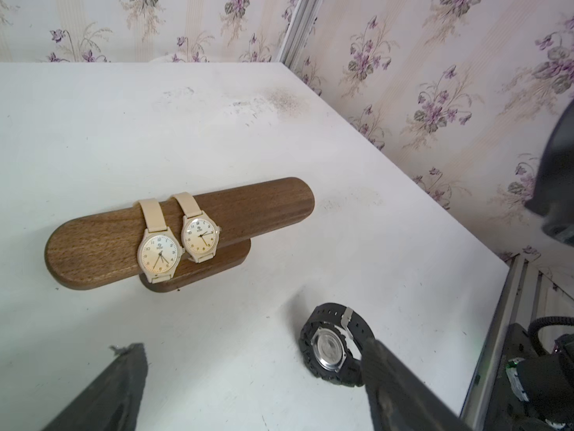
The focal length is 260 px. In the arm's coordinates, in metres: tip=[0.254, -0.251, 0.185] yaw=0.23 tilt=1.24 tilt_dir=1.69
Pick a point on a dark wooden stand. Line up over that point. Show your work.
Dark wooden stand: at (250, 206)
Where the gripper would land: (190, 419)
Offset right in the image ≈ 0.023 m
Offset up in the image ≈ 0.154 m
Image right, in the arm's axes = (cos(yaw), sin(yaw)) = (cos(0.23), sin(0.23)) = (0.974, 0.228)
Image up, in the arm's axes = (-sin(yaw), cos(yaw)) = (-0.228, 0.974)
Move = offset right × image right + offset up × image up = 0.023 × (0.974, 0.228) + 0.154 × (-0.228, 0.974) = (-0.013, 0.155) m
Target = tip + move = (0.254, -0.251) + (-0.013, 0.155) = (0.241, -0.096) m
Length of the move = √((-0.013)² + 0.155²) = 0.156 m
Already lined up (within 0.02 m)? 0.156 ≥ 0.02, so no
